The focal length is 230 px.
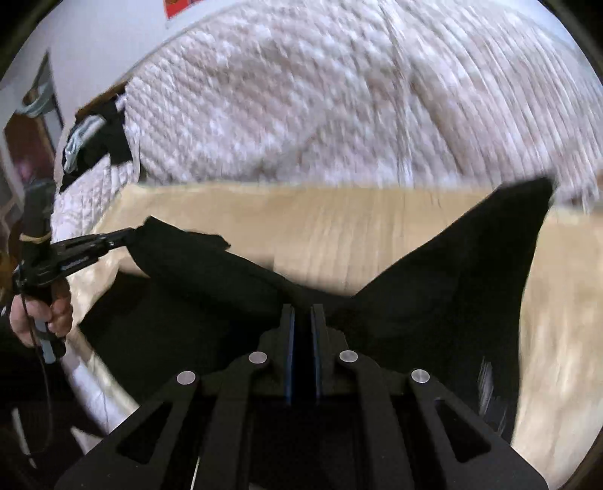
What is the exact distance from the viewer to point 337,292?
25.3 centimetres

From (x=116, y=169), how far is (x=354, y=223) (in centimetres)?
75.5

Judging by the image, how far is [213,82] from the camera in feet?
1.37

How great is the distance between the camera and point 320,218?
0.35m

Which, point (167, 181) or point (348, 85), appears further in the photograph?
point (167, 181)

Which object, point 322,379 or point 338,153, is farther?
point 338,153

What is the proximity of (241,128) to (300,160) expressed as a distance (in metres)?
0.16

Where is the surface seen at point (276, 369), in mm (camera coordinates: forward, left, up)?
(75, 9, -42)

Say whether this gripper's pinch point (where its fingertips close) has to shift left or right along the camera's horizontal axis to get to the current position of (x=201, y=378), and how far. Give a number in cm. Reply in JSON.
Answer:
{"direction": "left", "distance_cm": 3.6}

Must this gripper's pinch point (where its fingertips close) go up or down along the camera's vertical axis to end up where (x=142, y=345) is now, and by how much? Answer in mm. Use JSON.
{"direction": "down", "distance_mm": 81}

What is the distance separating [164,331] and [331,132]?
0.44 metres

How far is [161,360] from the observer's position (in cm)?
21.0

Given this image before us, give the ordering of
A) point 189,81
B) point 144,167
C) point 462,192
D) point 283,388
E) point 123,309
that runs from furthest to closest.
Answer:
point 144,167, point 189,81, point 462,192, point 123,309, point 283,388

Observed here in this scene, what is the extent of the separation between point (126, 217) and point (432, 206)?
699mm

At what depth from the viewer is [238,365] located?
0.07 m

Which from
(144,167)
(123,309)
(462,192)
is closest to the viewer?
(123,309)

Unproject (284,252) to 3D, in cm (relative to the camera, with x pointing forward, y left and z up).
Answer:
(31.3, 2.1, 0.0)

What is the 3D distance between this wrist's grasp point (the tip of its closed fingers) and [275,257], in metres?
0.19

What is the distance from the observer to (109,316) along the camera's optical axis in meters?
0.27

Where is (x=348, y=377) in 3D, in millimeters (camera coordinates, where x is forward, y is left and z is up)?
(70, -17, -43)

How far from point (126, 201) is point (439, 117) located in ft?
2.66

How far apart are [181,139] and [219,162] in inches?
6.03

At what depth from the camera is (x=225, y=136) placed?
1.598 ft

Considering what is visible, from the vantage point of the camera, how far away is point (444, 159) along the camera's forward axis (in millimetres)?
375

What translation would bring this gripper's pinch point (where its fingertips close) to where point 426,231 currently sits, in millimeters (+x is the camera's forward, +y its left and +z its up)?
(149, -169, 64)

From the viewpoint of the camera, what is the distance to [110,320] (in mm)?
263

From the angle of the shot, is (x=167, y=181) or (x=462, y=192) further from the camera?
(x=167, y=181)
